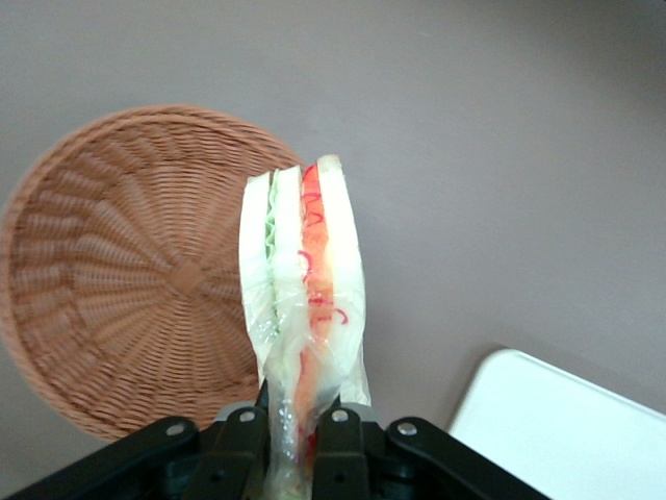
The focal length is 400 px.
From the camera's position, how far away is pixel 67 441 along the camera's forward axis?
15.46 inches

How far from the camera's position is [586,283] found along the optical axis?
1.366 ft

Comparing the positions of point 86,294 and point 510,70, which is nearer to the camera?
point 86,294

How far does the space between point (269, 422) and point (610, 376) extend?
0.442 meters

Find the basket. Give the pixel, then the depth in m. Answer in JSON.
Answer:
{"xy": [125, 281], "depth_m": 0.373}

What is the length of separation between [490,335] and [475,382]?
50 millimetres

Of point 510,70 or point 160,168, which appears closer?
point 160,168

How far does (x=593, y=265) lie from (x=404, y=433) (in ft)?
1.307

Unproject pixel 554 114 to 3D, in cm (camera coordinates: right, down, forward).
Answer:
(21.9, -14.2, 40.2)

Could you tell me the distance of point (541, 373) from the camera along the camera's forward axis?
16.37 inches

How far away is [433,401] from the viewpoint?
41.4 centimetres

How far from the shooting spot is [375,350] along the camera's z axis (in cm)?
40.7

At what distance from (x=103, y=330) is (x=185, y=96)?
23.2 cm

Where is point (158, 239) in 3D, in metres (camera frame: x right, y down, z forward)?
(-0.164, -0.015, 0.372)

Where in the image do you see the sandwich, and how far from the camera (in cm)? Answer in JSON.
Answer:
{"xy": [302, 271], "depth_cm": 15.6}

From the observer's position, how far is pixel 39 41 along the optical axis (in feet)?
1.200

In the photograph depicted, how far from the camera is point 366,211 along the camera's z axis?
1.300 ft

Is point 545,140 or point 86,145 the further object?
point 545,140

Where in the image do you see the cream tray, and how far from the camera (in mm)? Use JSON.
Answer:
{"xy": [562, 427], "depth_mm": 422}

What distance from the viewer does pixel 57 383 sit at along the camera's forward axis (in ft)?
1.123
